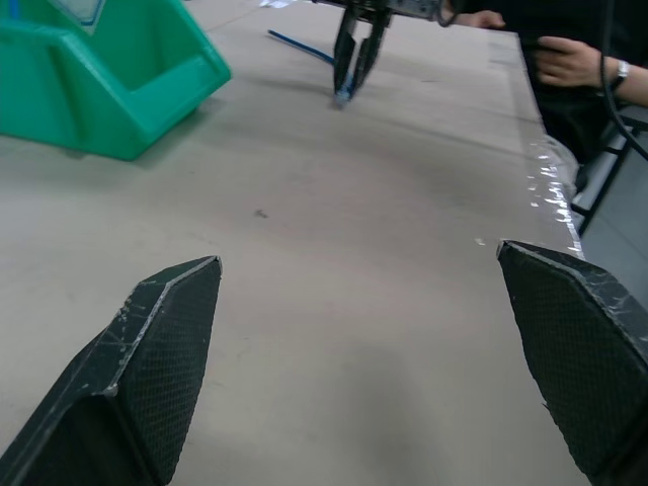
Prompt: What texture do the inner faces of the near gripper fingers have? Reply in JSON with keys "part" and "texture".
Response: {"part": "inner faces of gripper fingers", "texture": "fine grid-like texture"}

Prompt: What's the z-distance of the bin at pixel 112,91 from the camera (cm)?
Response: 20.7

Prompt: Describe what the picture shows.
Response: A wrist camera view looks between two dark gripper fingers across a light tabletop, with part of a green bin on the left, another gripper near a thin blue item at the far side, and a person's hands at top right.

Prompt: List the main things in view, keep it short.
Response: Gripper fingers, green bin, second gripper, thin blue item, table, person's hands

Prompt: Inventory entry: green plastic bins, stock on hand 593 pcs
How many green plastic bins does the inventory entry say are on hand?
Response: The entry lists 593 pcs on hand.

